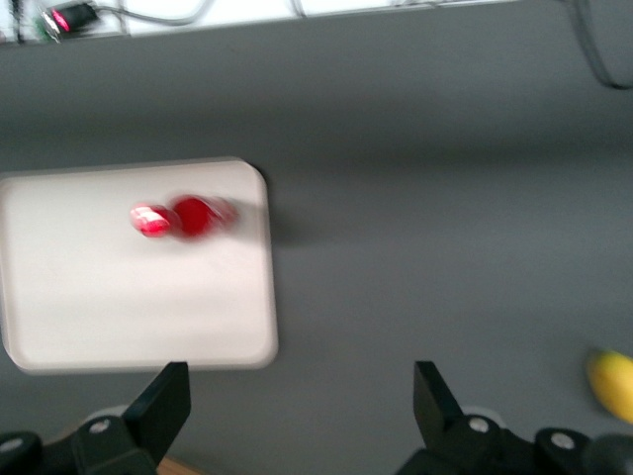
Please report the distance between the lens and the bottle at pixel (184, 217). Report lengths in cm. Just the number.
39.9
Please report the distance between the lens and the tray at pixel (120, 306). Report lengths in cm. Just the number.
53.1
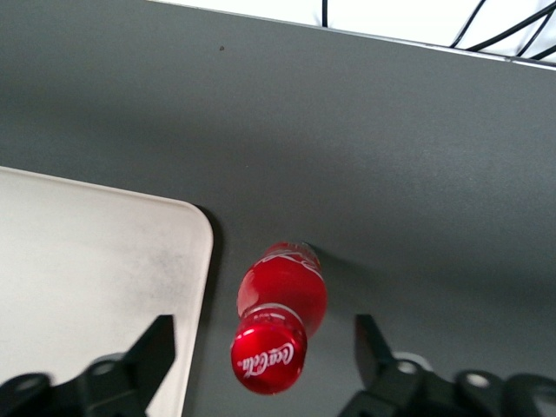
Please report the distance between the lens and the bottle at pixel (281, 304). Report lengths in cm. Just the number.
12.7
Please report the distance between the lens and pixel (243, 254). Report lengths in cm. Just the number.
29.1
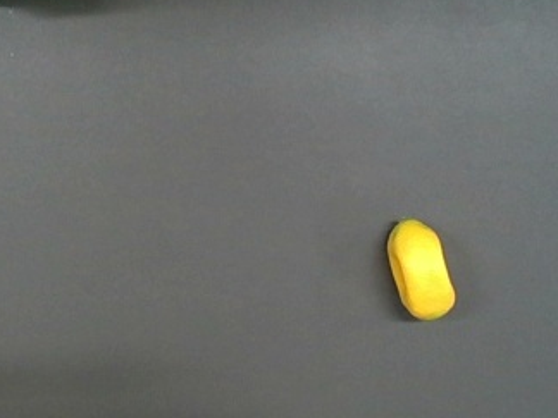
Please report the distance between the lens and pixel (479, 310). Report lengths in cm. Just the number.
59.5
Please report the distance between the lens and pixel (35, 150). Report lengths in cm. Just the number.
58.0
